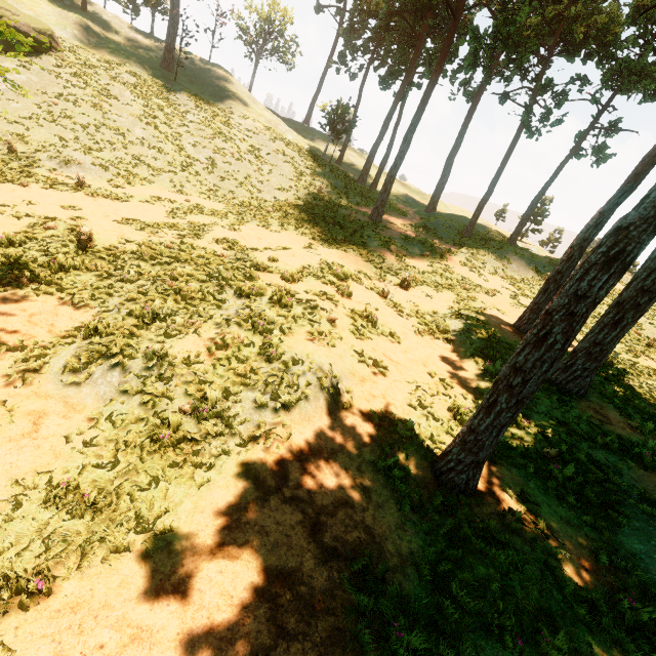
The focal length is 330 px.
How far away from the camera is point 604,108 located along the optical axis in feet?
84.1

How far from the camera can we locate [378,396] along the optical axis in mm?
8273

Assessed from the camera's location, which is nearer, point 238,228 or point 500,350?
point 500,350

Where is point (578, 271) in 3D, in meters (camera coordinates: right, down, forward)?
(3.76, -0.85, 4.92)

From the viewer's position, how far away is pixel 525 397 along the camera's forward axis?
5.46 metres

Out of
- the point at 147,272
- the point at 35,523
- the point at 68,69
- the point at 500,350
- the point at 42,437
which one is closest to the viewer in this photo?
the point at 35,523

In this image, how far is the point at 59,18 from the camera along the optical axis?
27.4 meters

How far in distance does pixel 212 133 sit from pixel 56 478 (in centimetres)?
2825

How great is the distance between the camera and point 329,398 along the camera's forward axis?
24.1ft

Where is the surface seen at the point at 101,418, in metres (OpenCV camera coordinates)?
(-4.12, 1.65, 5.98)

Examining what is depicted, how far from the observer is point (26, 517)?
14.1ft

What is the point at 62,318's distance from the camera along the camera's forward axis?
8648mm

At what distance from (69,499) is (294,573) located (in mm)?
3242

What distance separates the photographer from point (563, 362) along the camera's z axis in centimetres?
1045

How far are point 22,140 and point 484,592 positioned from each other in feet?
93.3

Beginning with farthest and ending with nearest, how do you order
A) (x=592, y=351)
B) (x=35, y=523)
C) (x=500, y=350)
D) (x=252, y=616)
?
(x=500, y=350), (x=592, y=351), (x=35, y=523), (x=252, y=616)

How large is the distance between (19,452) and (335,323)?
7.45 meters

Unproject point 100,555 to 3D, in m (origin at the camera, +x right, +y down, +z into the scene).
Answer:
(-2.81, 2.81, 4.07)

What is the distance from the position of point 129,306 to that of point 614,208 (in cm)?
1656

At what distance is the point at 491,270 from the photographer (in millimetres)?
23688

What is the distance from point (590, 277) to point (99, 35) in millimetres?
43883

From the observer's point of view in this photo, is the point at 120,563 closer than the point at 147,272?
Yes
